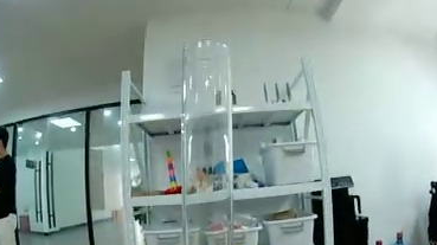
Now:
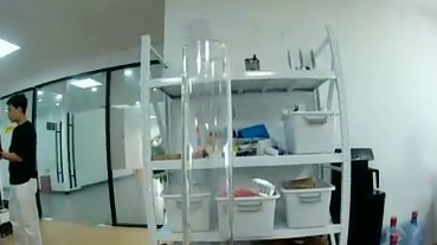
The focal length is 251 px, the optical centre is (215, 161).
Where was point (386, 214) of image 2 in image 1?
[371, 238]
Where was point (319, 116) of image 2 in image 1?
[297, 146]
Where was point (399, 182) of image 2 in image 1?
[381, 207]
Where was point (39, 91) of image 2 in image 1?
[20, 128]
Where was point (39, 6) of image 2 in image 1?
[24, 39]
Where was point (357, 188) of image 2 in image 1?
[339, 213]
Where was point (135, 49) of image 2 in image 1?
[115, 87]
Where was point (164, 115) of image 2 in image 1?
[143, 155]
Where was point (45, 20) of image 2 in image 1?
[28, 54]
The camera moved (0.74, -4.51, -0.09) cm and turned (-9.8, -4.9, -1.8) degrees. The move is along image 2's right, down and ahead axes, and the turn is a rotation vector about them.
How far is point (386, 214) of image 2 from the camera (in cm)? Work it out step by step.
Match in image 1: (371, 238)
Lens distortion: too large to triangulate
Depth by eye ≈ 168.5 cm
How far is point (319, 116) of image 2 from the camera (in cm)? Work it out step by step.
Match in image 1: (297, 146)
Lens distortion: too large to triangulate
Depth by eye ≈ 126.0 cm
